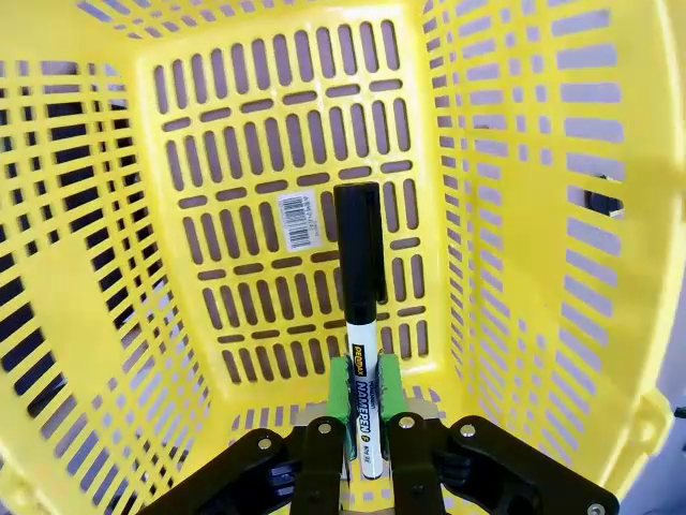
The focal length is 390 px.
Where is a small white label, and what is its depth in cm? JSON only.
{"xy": [299, 221], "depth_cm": 25.5}
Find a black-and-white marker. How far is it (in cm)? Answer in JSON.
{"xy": [360, 278], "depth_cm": 13.0}
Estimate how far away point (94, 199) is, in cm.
17.9
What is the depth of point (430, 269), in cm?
27.4
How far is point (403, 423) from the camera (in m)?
0.10
